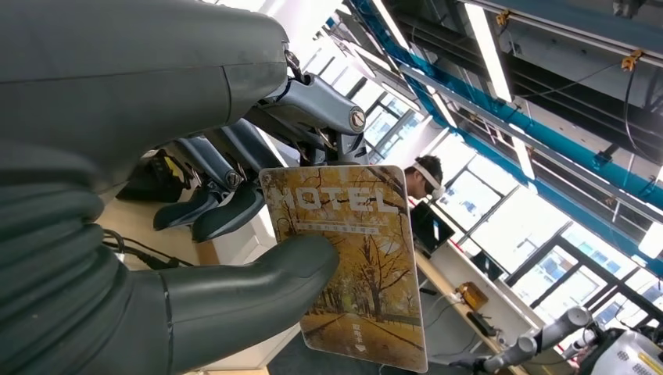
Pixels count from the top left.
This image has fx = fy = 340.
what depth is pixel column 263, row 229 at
Looks like 392 millimeters.
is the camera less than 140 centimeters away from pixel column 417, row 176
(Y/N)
N
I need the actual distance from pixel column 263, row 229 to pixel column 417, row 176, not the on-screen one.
Straight line: 1600 millimeters.
